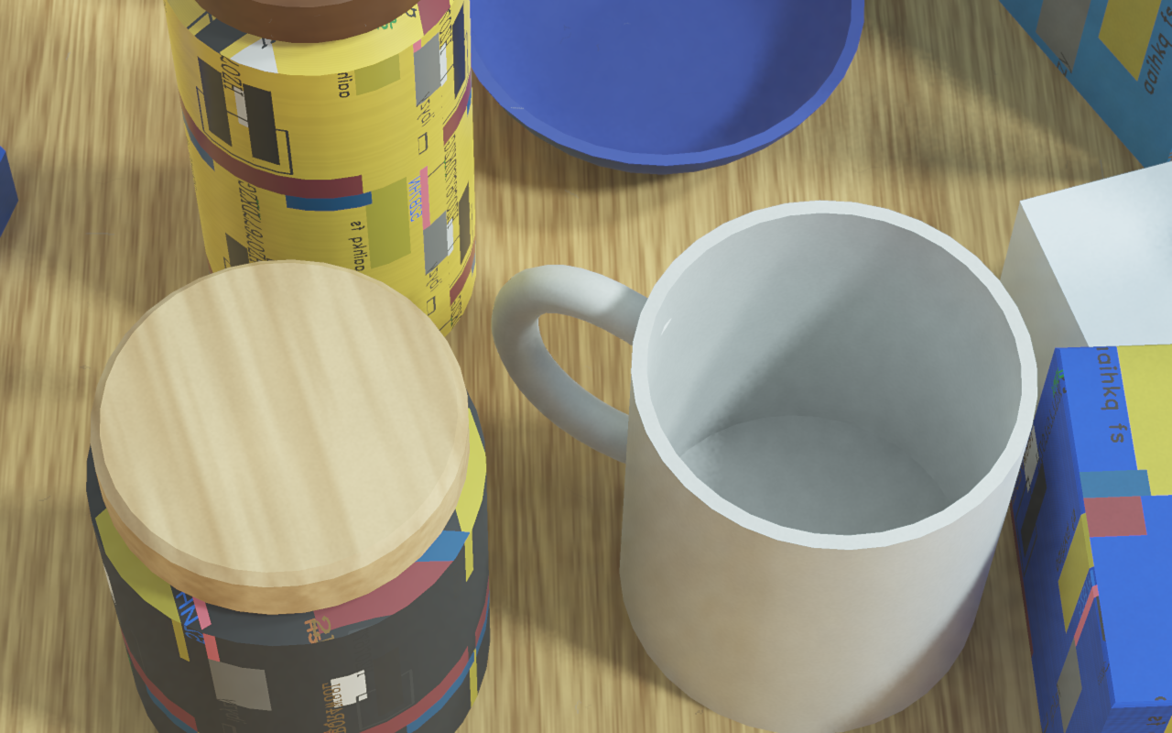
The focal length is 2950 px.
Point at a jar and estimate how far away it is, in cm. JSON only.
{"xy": [293, 508], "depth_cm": 53.9}
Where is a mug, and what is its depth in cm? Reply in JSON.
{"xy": [804, 431], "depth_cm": 66.1}
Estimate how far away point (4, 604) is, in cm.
64.0
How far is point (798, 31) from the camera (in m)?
0.709
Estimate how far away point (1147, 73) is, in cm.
68.2
